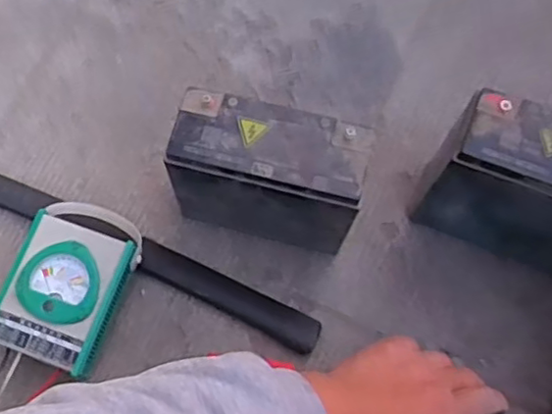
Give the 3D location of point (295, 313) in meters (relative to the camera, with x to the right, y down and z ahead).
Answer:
(0.019, 0.111, 0.675)

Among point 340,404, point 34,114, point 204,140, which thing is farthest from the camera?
point 34,114

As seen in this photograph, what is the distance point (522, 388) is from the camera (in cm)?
66.2

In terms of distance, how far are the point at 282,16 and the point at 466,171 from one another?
0.351 meters

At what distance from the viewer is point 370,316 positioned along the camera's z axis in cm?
69.2

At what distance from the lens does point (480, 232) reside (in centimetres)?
68.8

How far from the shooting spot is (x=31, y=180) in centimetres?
72.7

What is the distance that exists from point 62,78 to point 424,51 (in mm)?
432

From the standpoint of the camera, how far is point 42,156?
0.735 meters

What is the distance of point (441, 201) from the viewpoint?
66.5cm

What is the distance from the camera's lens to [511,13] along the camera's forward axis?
2.716 ft

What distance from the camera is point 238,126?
56.7 centimetres

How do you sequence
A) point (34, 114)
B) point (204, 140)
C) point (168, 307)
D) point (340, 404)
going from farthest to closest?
point (34, 114)
point (168, 307)
point (204, 140)
point (340, 404)

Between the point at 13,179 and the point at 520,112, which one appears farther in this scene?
the point at 13,179

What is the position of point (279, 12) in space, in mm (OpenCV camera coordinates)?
(3, -243, 824)

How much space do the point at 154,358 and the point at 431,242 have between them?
327mm

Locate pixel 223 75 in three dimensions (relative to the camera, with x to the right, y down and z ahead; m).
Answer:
(-0.065, -0.157, 0.776)

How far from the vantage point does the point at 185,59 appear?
2.566 feet

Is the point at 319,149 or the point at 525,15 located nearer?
the point at 319,149

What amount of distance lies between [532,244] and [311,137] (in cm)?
25.7

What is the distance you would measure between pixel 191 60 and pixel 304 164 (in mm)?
293

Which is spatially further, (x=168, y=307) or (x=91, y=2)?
(x=91, y=2)

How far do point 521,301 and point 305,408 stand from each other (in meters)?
0.410
